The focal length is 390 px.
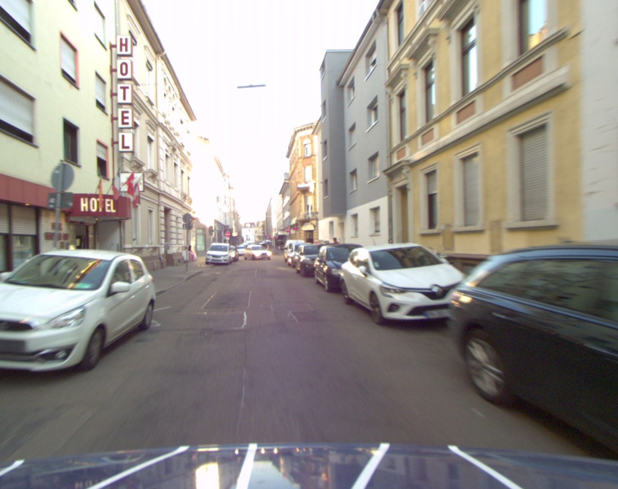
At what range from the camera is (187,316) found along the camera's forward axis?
908cm

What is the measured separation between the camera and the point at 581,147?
26.3 ft

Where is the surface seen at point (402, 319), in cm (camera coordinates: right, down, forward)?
(153, 129, 692)

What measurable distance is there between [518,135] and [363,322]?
562cm

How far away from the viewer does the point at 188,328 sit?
25.2 feet

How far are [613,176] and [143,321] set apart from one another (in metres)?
8.51

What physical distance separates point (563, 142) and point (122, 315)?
28.6ft

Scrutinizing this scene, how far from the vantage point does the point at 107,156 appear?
589 inches

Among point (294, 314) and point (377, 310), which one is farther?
point (294, 314)

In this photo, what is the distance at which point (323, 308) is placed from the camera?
1006cm

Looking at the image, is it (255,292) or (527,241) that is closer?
(527,241)

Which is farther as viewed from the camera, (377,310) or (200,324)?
(200,324)

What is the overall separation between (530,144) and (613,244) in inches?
124

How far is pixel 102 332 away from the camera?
4.83 m

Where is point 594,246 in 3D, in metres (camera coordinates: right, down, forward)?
(4.98, 0.04, 7.75)

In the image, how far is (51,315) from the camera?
14.1 feet

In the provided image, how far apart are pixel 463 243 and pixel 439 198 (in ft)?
6.62

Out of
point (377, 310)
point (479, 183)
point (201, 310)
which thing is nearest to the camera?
point (377, 310)

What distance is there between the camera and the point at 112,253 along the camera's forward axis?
15.8 metres

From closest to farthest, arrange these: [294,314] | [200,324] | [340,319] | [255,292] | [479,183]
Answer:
[200,324] → [340,319] → [294,314] → [479,183] → [255,292]

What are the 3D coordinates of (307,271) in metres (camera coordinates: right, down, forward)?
(-0.18, 1.26, 17.97)

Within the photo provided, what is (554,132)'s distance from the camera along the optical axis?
8.56 m

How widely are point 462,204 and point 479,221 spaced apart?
2.84 ft
